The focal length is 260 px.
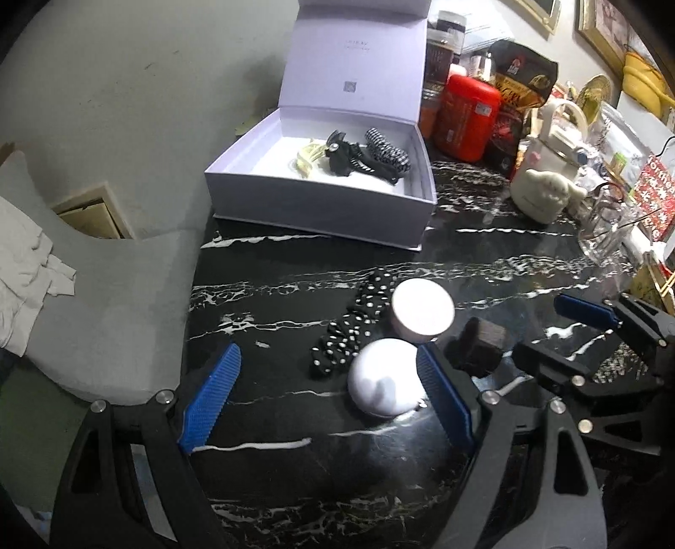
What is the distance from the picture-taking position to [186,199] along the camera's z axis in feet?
2.06

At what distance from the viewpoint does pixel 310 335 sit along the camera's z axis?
0.19 metres

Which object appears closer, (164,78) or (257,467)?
(257,467)

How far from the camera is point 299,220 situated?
0.820ft

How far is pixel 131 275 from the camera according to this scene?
543 mm

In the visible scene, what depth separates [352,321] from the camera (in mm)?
175

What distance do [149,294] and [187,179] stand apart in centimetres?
30.9

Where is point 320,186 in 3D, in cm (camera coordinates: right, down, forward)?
(-0.7, -7.2, 21.6)

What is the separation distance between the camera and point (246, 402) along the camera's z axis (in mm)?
155

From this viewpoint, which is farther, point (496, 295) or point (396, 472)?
point (496, 295)

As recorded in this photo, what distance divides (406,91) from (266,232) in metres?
0.31

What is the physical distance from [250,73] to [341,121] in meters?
0.26

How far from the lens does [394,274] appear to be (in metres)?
0.23

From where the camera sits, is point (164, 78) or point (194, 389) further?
point (164, 78)

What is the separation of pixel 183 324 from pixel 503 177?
70.9 centimetres

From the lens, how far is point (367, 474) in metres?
0.13

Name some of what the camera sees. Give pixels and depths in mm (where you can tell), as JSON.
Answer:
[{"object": "white round case", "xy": [386, 384], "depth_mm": 134}, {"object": "dark brown clip", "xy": [481, 342], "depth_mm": 145}, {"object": "black marble table", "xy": [295, 485], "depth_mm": 121}, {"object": "black dotted hair band", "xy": [352, 323]}, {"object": "open lilac box", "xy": [320, 215], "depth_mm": 241}, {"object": "pink round jar", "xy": [422, 305], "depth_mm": 185}]

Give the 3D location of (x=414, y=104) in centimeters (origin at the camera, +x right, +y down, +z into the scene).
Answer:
(13.2, -25.8, 32.7)
